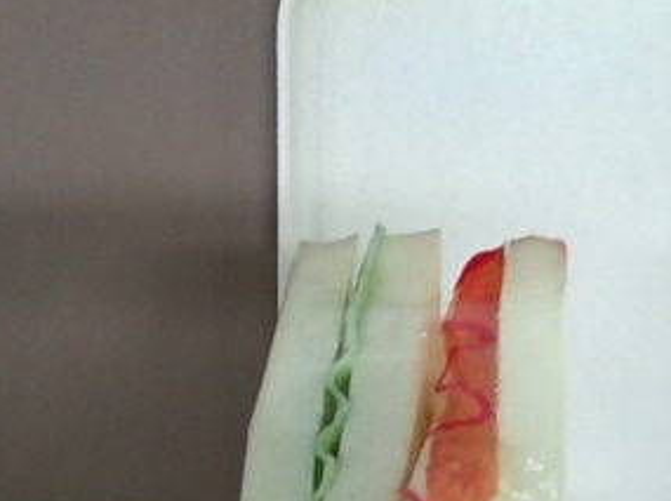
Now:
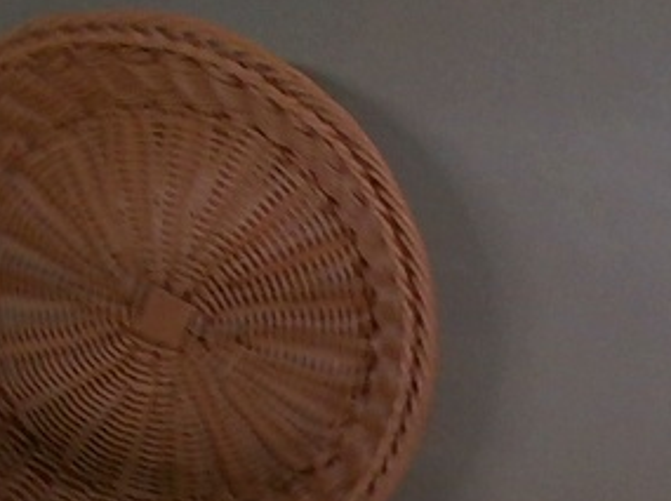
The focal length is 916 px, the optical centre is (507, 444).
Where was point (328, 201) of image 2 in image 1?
out of view
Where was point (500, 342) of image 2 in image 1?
out of view
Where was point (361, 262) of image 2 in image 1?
out of view
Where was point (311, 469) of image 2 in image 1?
out of view
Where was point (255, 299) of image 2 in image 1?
out of view
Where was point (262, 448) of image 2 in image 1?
out of view
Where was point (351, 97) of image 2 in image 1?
out of view
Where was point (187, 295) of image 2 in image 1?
out of view
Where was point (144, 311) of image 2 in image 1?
out of view
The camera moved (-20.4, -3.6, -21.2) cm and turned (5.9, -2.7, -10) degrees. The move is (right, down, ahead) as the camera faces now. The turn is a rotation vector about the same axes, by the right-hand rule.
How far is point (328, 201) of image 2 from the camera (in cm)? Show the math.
Match in image 1: out of view, so can't triangulate
Depth by eye ≈ 46.9 cm
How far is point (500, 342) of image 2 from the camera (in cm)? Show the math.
Match in image 1: out of view, so can't triangulate
Depth by eye ≈ 50.5 cm
